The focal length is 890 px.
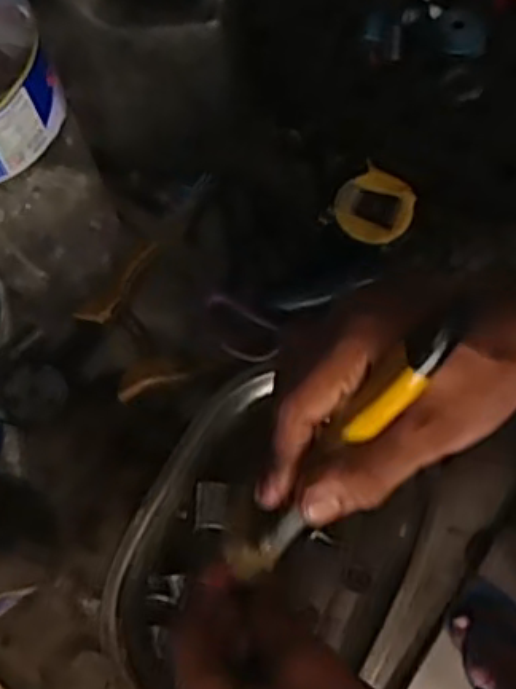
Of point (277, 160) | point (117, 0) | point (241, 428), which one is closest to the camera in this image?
point (117, 0)

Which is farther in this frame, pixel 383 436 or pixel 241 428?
pixel 241 428

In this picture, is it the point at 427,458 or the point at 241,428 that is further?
the point at 241,428

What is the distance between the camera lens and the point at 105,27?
0.49 meters

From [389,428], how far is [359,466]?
0.068 ft

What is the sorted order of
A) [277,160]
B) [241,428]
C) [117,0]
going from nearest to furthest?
1. [117,0]
2. [241,428]
3. [277,160]

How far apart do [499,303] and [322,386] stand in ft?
0.30

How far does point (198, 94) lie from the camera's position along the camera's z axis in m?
0.54

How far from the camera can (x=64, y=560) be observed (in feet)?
1.84

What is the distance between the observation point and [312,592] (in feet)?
1.76

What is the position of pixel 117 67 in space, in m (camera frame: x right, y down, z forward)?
(-0.086, -0.167, 0.518)

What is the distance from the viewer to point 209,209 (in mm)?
613

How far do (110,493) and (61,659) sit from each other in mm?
95

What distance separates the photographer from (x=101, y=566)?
1.827 ft

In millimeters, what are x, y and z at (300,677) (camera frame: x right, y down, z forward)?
(17, 141, 411)

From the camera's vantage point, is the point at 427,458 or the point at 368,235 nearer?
the point at 427,458

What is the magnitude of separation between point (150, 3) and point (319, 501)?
0.967ft

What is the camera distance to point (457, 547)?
552 mm

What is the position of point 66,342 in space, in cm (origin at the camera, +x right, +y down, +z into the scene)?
(-12.9, -0.2, 59.8)

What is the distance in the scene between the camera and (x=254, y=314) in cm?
57.7

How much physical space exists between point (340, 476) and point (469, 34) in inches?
13.32

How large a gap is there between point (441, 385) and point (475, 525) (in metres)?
0.20

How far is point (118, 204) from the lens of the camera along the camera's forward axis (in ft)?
2.01
